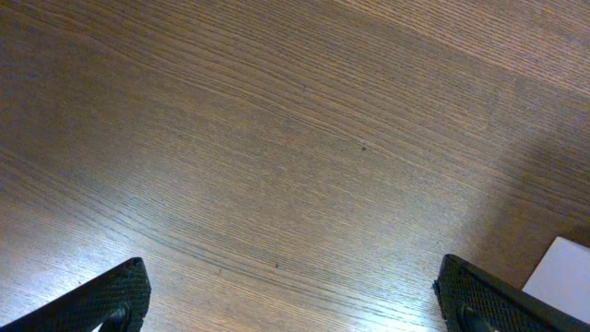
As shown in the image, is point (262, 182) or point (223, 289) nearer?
point (262, 182)

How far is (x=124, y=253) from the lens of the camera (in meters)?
0.30

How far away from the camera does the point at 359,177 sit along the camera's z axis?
0.903ft

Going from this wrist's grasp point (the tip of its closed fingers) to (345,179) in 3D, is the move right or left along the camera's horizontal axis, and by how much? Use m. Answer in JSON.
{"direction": "right", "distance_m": 0.046}

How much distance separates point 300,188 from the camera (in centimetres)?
28.0

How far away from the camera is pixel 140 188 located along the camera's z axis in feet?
0.94

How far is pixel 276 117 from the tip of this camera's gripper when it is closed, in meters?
0.19

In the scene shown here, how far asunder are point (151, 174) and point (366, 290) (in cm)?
23.8

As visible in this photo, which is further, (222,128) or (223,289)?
(223,289)

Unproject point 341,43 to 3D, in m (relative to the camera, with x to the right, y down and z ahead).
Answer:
(0.038, -0.104, 0.253)

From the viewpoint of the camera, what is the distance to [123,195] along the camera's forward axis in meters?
0.29

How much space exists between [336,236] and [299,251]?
0.04 meters

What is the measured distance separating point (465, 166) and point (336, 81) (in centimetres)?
13.9

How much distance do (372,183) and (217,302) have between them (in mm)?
201

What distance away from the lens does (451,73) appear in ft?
0.83

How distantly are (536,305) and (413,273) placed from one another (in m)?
0.25

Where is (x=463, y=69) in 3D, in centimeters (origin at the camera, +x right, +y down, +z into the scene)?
(14.2, -8.3, 25.2)

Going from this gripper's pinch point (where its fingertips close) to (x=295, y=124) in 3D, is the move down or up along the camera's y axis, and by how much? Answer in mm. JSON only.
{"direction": "up", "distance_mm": 72}

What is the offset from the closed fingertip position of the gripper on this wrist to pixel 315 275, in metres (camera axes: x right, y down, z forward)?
(0.020, 0.074, 0.202)

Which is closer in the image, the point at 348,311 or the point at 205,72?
the point at 205,72

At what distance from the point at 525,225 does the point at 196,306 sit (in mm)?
334

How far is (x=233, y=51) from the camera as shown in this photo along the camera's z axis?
258mm

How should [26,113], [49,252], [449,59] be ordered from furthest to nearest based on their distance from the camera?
[49,252]
[26,113]
[449,59]

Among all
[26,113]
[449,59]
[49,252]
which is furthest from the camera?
[49,252]

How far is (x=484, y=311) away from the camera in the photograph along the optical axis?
73mm

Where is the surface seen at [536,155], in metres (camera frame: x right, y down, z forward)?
(0.214, -0.010, 0.264)

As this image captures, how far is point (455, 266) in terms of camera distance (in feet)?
0.28
